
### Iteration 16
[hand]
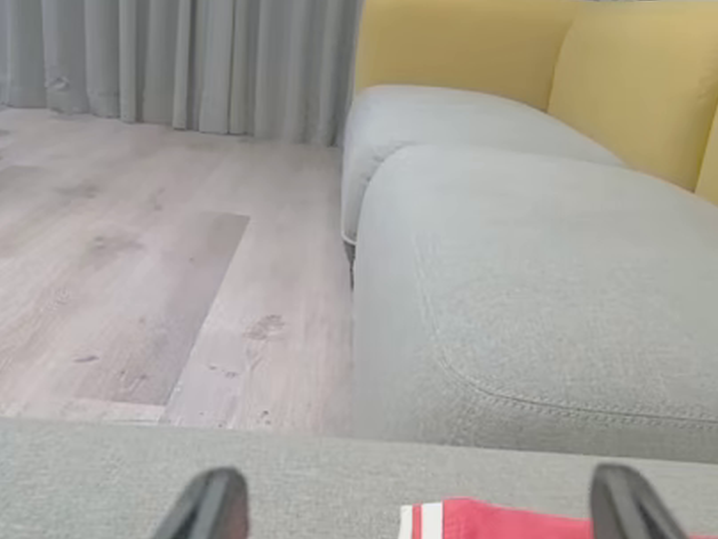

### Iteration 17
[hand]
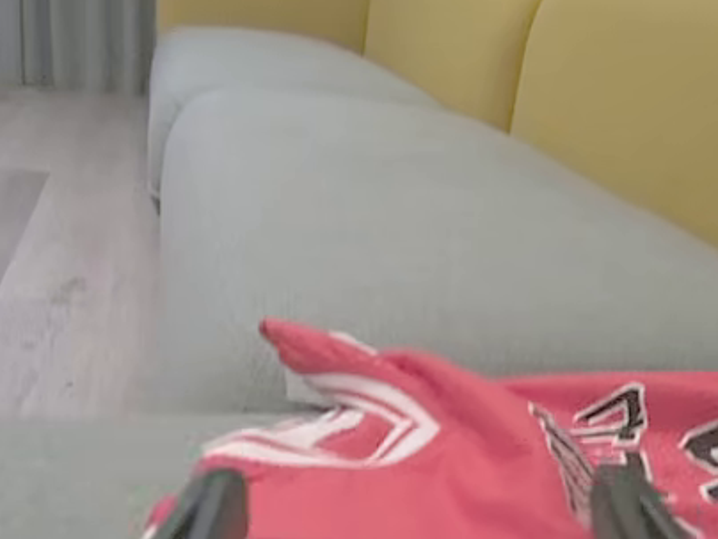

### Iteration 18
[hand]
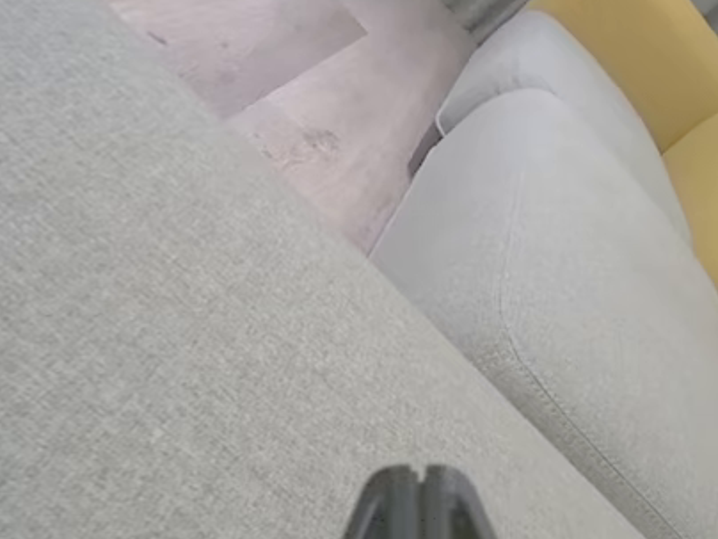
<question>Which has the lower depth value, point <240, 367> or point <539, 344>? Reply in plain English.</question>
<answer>Between point <240, 367> and point <539, 344>, the one more in the foreground is point <240, 367>.</answer>
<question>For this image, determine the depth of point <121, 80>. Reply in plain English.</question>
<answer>Relative to the camera, point <121, 80> sits at a depth of 0.34 m.</answer>
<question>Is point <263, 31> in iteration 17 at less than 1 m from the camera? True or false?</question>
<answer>False.</answer>
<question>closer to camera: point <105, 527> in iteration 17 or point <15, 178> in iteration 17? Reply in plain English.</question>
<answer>Between point <105, 527> in iteration 17 and point <15, 178> in iteration 17, the one more in the foreground is point <105, 527> in iteration 17.</answer>
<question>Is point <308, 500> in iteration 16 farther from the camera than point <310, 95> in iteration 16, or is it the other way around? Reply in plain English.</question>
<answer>Measured from the camera, the farther of point <308, 500> in iteration 16 and point <310, 95> in iteration 16 is point <310, 95> in iteration 16.</answer>
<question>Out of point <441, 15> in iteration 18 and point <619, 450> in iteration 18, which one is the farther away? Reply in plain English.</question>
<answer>Comparing how far point <441, 15> in iteration 18 and point <619, 450> in iteration 18 are from the camera, the farther is point <441, 15> in iteration 18.</answer>
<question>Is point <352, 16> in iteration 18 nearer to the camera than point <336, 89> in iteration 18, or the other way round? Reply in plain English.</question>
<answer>Comparing point <336, 89> in iteration 18 and point <352, 16> in iteration 18, the smaller distance from the camera belongs to point <336, 89> in iteration 18.</answer>
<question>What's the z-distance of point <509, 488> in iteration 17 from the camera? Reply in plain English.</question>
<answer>The range from the camera to point <509, 488> in iteration 17 is 0.29 m.</answer>
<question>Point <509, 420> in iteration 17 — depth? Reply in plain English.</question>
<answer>Measured from the camera, point <509, 420> in iteration 17 is 0.34 m away.</answer>
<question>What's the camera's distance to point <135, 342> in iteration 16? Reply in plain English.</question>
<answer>In camera coordinates, point <135, 342> in iteration 16 has a depth of 1.47 m.</answer>
